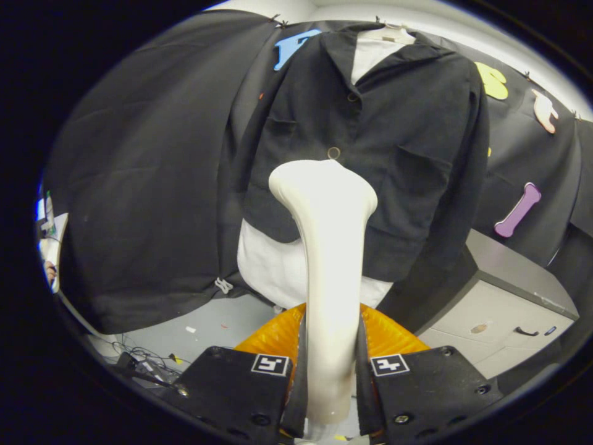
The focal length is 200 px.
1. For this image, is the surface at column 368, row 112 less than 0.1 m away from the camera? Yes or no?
No
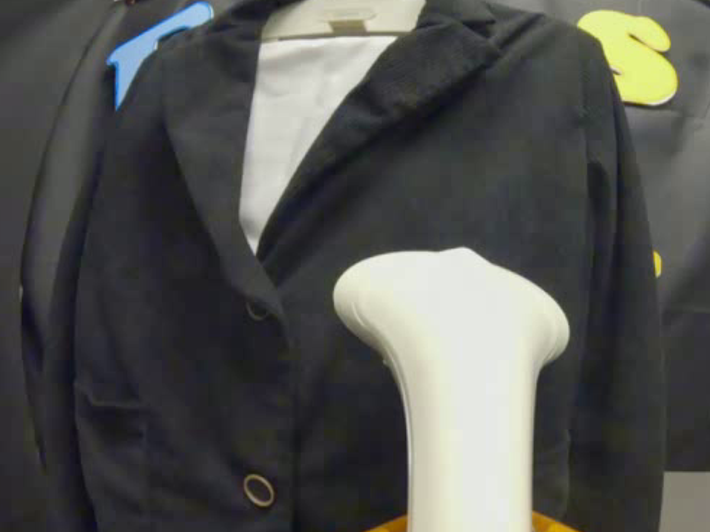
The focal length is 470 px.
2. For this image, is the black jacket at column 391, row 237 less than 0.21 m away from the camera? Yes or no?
No
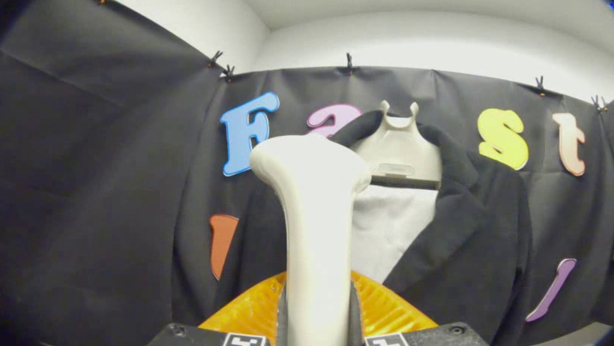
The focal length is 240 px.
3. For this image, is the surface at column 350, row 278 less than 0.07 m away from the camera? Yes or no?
No
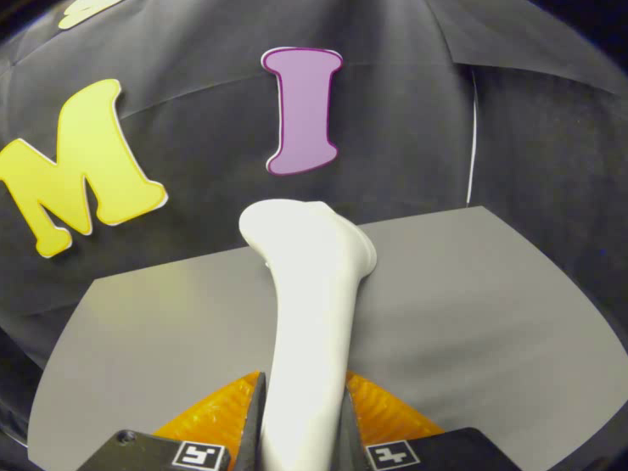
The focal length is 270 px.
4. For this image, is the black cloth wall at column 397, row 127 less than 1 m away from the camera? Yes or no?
Yes
